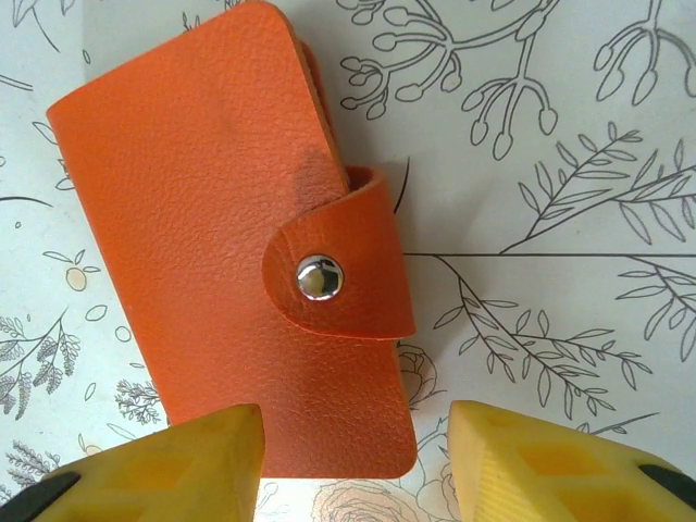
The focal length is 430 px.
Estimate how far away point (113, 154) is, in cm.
9.5
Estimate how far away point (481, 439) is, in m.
0.073
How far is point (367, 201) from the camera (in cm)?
7.9
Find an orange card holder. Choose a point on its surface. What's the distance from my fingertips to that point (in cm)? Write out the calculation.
Where the fingertips would meet: pixel (356, 422), depth: about 9.3 cm
Orange card holder: pixel (211, 179), depth: about 8.9 cm
Ahead = object depth - fingertip depth = 8.9 - 9.3 = -0.4 cm
Right of the fingertips: about -3.0 cm
Down from the fingertips: about -5.3 cm
Straight-line distance = sqrt(ahead^2 + right^2 + down^2) = sqrt((-0.4)^2 + (-3.0)^2 + (-5.3)^2) = 6.1 cm
